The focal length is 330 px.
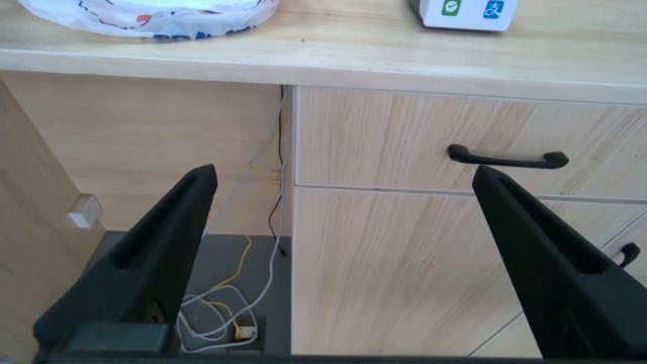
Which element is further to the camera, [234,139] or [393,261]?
[234,139]

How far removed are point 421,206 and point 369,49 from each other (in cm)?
21.5

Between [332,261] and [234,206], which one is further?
[234,206]

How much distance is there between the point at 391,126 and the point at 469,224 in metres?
0.211

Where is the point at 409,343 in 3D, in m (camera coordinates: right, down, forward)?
(0.203, 0.342, 0.761)

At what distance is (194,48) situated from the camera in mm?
289

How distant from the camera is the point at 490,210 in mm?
118

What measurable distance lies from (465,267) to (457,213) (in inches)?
5.23

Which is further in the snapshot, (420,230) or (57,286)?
(57,286)

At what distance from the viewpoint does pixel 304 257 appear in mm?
499

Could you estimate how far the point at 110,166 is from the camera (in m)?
1.002

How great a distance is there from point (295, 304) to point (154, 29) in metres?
0.484

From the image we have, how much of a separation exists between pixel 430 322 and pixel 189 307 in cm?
76.1

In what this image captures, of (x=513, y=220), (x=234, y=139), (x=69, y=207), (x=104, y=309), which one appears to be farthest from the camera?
(x=69, y=207)

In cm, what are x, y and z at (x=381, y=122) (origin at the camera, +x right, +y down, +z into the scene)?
(6.0, -7.0, 32.8)

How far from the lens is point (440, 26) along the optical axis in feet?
1.133

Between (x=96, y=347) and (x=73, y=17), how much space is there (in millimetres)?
329

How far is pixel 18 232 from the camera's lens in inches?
34.26

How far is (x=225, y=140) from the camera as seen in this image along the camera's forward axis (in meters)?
0.916

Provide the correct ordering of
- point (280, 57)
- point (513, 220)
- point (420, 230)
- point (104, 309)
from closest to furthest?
point (104, 309) → point (513, 220) → point (280, 57) → point (420, 230)

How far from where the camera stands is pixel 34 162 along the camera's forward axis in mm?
902

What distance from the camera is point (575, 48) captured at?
0.347 metres

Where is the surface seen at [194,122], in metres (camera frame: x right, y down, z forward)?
(-0.334, -0.187, 0.878)
